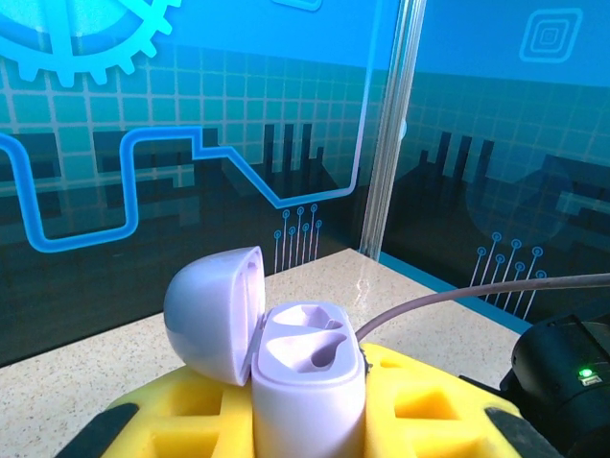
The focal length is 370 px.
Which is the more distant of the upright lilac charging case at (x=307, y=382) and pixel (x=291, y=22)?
That would be pixel (x=291, y=22).

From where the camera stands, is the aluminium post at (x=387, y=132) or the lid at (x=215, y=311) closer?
That would be the lid.

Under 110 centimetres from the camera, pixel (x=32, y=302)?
Yes.

